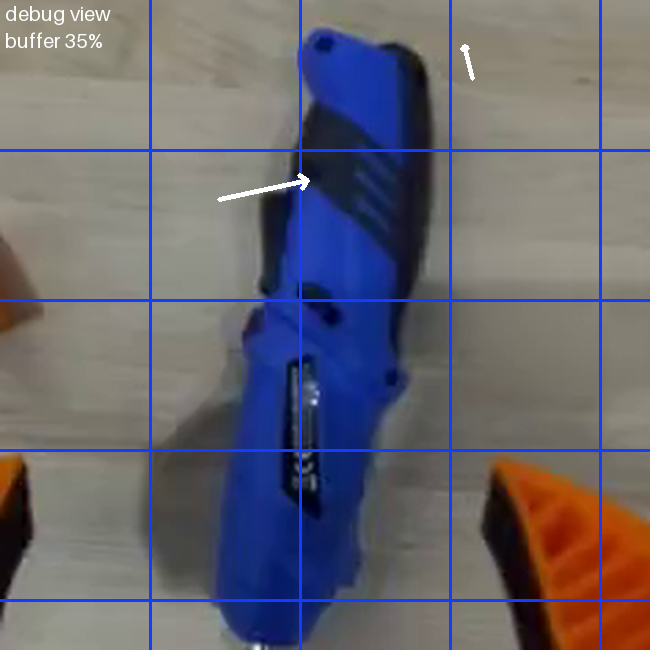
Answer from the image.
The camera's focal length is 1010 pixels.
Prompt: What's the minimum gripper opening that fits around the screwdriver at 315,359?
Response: About 54 mm.

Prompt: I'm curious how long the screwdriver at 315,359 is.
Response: About 201 mm.

